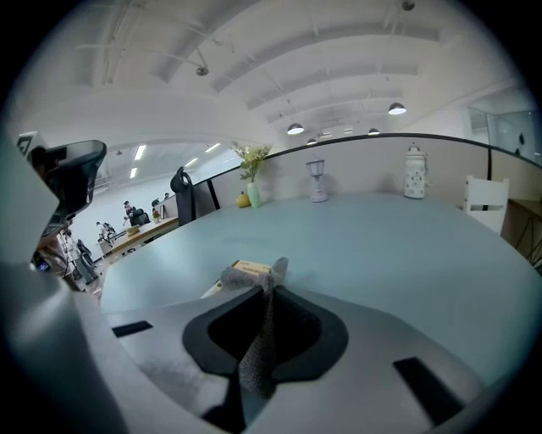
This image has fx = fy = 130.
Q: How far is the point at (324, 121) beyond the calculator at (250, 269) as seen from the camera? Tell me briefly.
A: Looks like 4.2 m.
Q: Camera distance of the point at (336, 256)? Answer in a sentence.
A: That's 0.2 m.
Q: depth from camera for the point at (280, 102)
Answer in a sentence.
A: It's about 3.3 m away.
